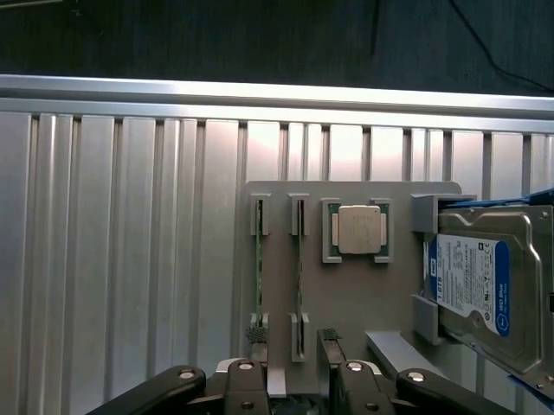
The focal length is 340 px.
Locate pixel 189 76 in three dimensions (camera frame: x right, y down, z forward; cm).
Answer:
(-30.0, -46.5, 116.7)

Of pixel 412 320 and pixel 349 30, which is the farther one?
pixel 349 30

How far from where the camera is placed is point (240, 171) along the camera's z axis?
0.328m

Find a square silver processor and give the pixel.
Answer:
[359, 228]

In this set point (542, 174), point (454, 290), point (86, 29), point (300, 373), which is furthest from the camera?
point (86, 29)

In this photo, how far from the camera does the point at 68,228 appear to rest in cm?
32.1

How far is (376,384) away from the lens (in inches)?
3.77

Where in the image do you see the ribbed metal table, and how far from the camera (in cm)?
(131, 260), 32.2 cm

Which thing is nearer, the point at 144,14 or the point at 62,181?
the point at 62,181

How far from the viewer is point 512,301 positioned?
7.87 inches

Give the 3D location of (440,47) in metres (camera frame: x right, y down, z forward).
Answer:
(0.591, -0.590, 1.216)

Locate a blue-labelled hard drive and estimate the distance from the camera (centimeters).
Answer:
(480, 290), 22.9 centimeters

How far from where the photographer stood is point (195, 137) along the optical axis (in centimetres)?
32.6

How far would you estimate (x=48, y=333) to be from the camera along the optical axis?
0.319 metres

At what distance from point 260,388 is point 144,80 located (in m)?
0.316

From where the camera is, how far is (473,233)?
0.781ft

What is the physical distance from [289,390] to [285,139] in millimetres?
235

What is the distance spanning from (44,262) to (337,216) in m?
0.278

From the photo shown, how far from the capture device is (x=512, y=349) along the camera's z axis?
200 millimetres

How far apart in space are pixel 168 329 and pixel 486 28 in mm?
1477
